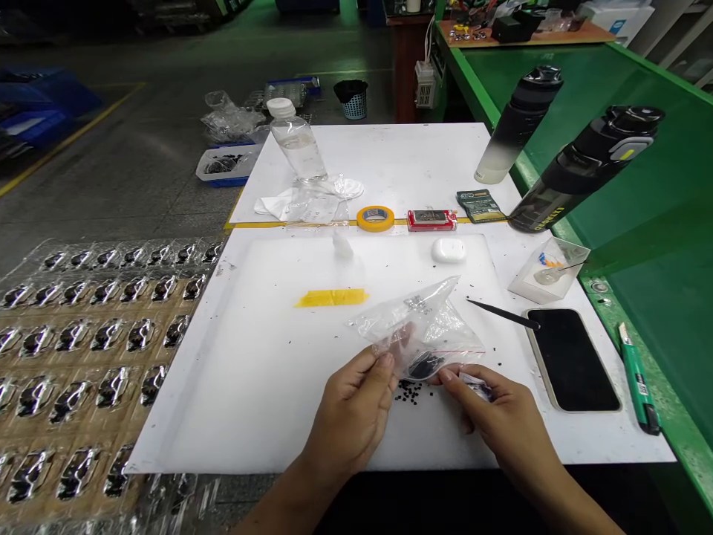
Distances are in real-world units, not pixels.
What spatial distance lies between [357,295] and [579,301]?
1.113ft

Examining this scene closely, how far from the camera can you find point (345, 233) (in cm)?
43.5

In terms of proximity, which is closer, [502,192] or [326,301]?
[326,301]

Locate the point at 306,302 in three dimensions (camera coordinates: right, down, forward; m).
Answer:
(-0.071, 0.070, 0.360)

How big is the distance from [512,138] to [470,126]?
0.999 feet

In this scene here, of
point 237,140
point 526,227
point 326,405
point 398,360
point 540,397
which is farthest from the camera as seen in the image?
point 237,140

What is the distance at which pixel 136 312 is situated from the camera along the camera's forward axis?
49.9 centimetres

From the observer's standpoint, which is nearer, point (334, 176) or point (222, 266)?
point (222, 266)

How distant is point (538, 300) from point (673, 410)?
8.33 inches

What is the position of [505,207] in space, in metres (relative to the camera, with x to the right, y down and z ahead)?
(0.302, -0.159, 0.426)

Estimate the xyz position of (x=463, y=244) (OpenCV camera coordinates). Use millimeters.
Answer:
(180, -51, 364)

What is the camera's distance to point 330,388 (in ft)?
0.68

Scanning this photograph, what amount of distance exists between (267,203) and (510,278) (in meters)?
0.50

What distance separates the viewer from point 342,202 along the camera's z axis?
0.49 m

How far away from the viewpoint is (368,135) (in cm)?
61.5

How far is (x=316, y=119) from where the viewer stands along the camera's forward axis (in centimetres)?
203.2

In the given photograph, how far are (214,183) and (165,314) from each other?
1.75 metres

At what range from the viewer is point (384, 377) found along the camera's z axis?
204 millimetres

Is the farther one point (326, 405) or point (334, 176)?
point (334, 176)

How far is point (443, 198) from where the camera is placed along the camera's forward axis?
469mm

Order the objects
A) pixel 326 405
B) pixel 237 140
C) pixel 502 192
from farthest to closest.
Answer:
pixel 237 140, pixel 502 192, pixel 326 405

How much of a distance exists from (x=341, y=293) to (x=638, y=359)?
423 mm

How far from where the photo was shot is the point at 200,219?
176.8cm
